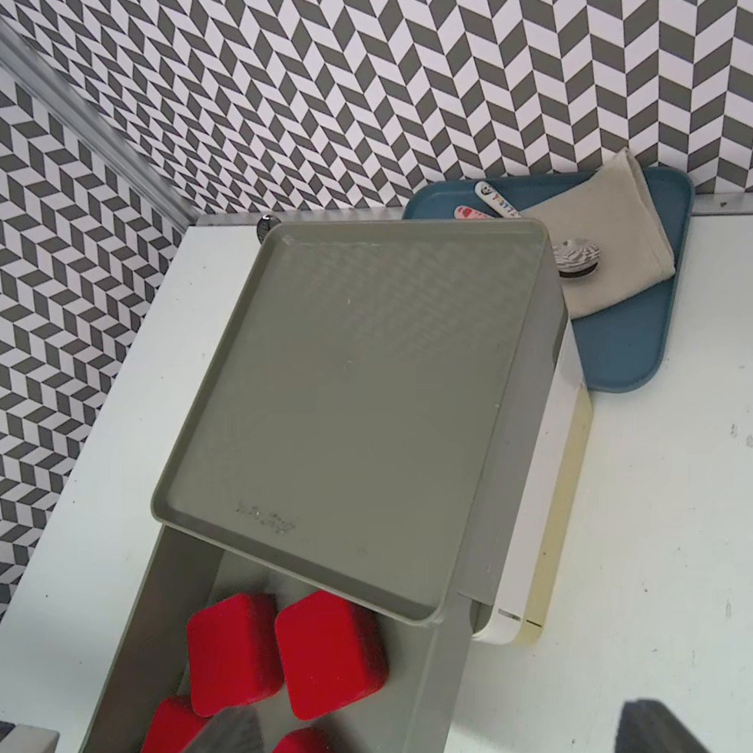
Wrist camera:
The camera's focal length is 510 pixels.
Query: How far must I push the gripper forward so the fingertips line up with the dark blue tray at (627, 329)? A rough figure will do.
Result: Approximately 38 cm.
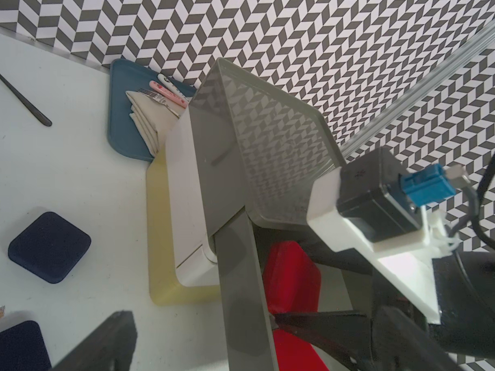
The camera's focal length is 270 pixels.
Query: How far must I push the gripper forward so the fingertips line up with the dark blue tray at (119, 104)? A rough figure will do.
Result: Approximately 39 cm.
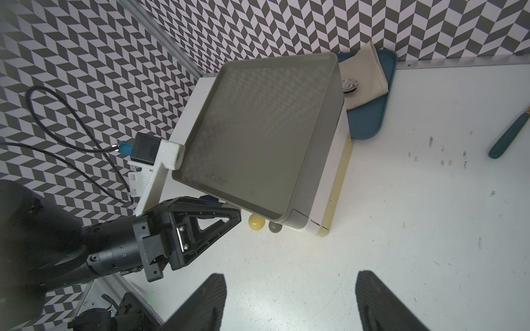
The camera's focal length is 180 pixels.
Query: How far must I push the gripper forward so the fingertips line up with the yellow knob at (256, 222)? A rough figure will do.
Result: Approximately 18 cm.
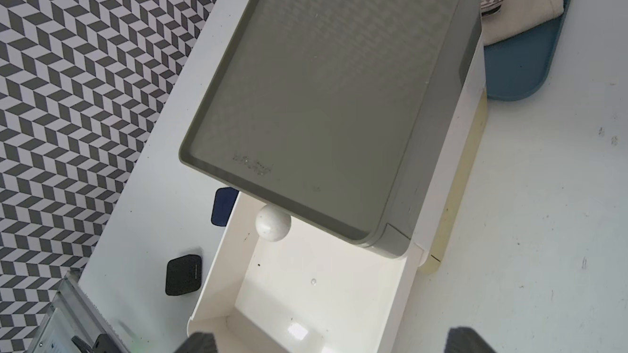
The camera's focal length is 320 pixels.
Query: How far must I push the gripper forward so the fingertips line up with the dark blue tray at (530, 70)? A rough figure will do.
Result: Approximately 31 cm.
